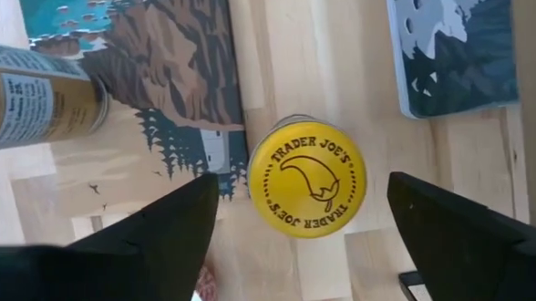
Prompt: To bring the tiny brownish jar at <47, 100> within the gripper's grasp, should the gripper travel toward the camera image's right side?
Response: No.

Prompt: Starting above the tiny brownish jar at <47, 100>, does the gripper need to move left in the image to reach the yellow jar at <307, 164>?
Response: No.

